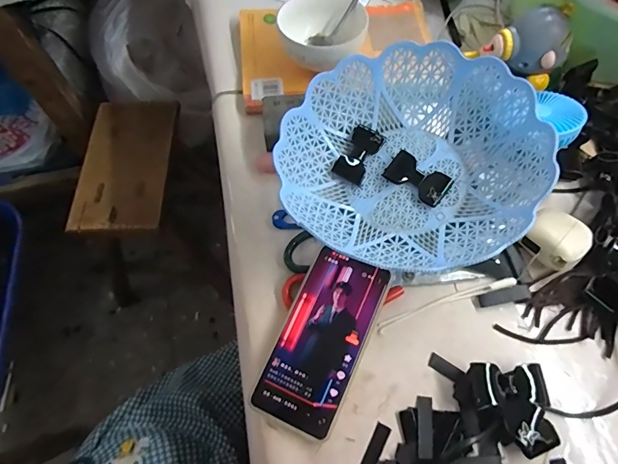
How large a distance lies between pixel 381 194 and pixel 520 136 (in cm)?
14.2

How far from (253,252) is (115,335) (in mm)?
812

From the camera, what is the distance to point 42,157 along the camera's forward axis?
1.107 meters

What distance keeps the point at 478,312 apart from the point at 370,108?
0.796 ft

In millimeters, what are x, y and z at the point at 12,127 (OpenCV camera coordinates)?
(-757, -268, 1045)

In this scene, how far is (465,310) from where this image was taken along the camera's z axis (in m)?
0.388

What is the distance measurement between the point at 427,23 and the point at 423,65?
0.194 m

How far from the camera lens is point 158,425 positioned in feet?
1.558

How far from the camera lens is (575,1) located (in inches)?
16.23

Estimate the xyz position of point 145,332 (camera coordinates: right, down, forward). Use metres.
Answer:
(-0.429, 0.263, 1.069)

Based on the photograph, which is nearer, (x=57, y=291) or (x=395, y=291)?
(x=395, y=291)

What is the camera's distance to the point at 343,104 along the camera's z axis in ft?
1.442

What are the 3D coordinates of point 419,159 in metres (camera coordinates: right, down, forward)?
(0.119, -0.077, 0.428)

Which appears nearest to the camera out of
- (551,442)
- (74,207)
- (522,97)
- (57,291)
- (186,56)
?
(551,442)

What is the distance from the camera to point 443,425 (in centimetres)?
34.0

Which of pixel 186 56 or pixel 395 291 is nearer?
pixel 395 291

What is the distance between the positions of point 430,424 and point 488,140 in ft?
0.910

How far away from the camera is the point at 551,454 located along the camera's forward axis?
1.089 feet

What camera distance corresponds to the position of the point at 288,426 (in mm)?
344

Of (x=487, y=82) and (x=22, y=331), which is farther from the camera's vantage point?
(x=22, y=331)

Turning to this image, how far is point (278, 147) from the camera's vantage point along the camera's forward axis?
1.310 feet

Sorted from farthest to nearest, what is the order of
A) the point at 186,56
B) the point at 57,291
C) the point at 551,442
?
the point at 57,291 → the point at 186,56 → the point at 551,442

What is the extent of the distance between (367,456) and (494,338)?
158 mm
